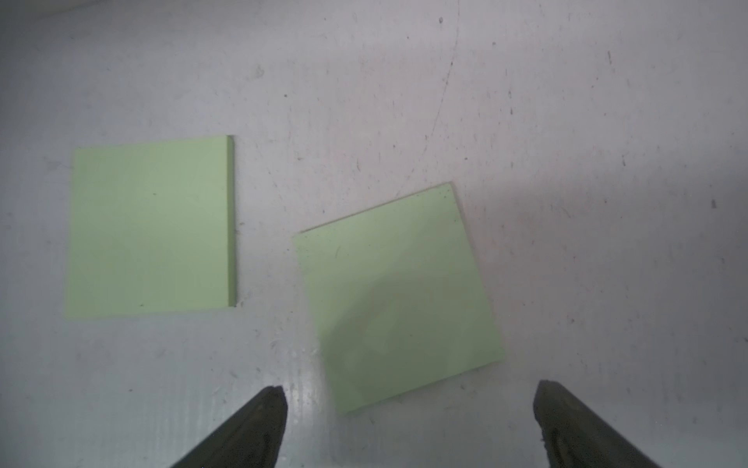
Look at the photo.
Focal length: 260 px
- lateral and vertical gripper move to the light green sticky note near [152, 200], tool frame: left 11.7cm; up 4.9cm
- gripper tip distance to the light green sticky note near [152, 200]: 13.9cm
